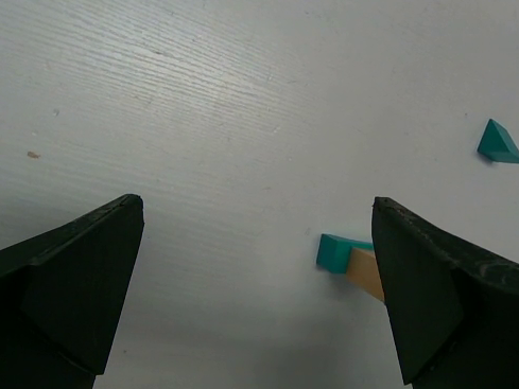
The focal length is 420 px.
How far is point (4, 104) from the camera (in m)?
0.247
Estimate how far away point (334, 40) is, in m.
0.328
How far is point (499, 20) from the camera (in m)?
0.392
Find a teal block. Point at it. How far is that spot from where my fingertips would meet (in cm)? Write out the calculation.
Where the fingertips would meet: at (255, 205), depth ≈ 14.9 cm
Teal block: at (333, 249), depth ≈ 31.8 cm
Forward = object depth − fingertip depth = 31.8 − 14.9 = 16.9 cm
Right of the fingertips ≈ 5.4 cm
Down from the fingertips ≈ 5.3 cm
Distance = √(forward² + right² + down²) = √(16.9² + 5.4² + 5.3²) = 18.5 cm
